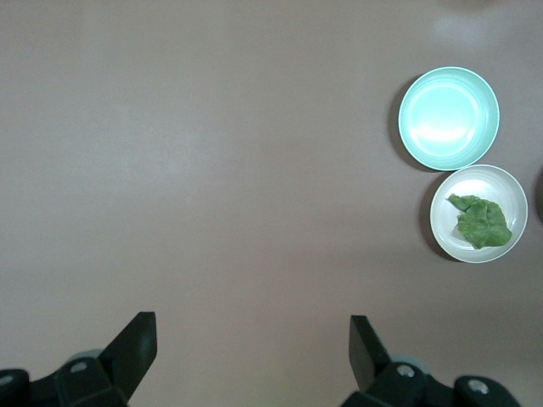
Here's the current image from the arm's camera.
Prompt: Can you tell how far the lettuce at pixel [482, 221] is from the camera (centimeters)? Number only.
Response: 65.7

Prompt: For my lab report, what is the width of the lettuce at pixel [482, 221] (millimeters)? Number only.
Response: 92

